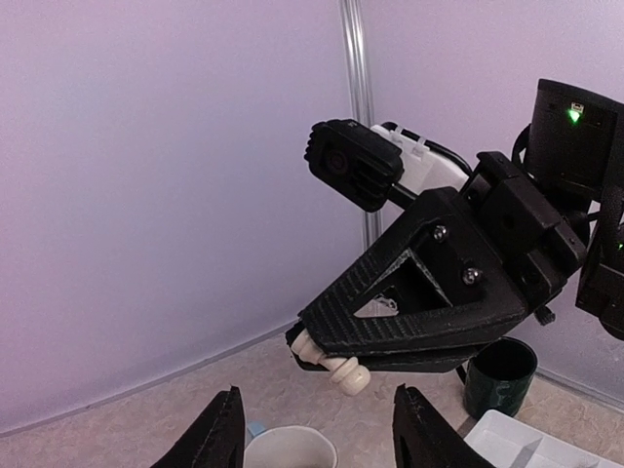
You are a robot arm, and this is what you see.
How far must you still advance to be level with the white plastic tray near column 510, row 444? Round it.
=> 11cm
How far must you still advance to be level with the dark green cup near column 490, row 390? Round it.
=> 16cm
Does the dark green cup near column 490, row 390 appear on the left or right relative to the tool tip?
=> right
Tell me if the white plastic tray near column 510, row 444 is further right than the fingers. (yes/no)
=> yes
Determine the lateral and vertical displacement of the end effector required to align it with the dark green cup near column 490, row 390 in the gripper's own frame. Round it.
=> right 21cm and down 23cm
